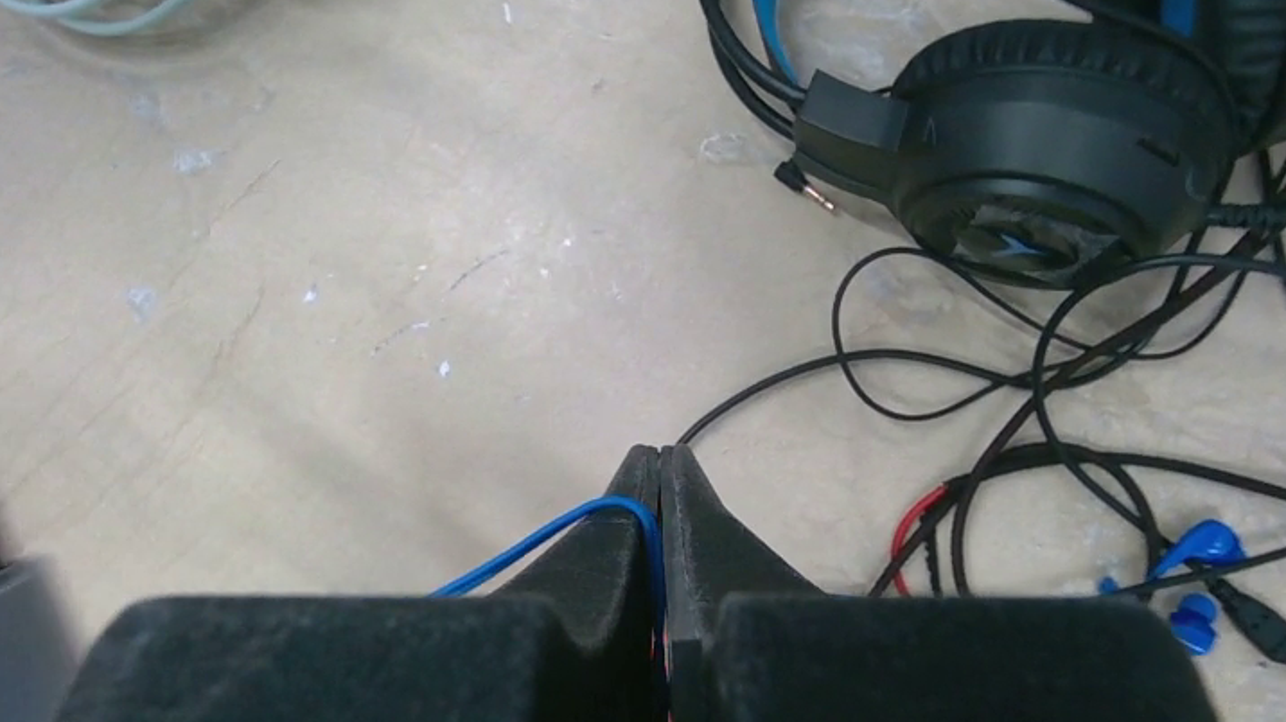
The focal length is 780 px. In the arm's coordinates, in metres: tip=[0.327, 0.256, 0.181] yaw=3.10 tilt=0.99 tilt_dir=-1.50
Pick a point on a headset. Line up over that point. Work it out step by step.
Headset: pixel (1048, 144)
Going straight down, the gripper lands at: (729, 452)
Gap right in the picture ≈ 0.097 m
Gap up in the picture ≈ 0.086 m
Picture right, in the arm's axes = (cos(yaw), sin(yaw)) = (cos(3.10), sin(3.10)) = (-0.999, 0.042)
Picture up, in the arm's axes = (-sin(yaw), cos(yaw)) = (-0.042, -0.999)
Move = gap right × picture right + gap up × picture up = 0.097 × (-0.999, 0.042) + 0.086 × (-0.042, -0.999) = (-0.101, -0.082) m
Goal = tip + move = (0.327, 0.256) + (-0.101, -0.082) = (0.226, 0.174) m
Distance to move = √((-0.101)² + (-0.082)²) = 0.130 m
Lined up before moving (within 0.02 m)? 0.130 ≥ 0.02, so no
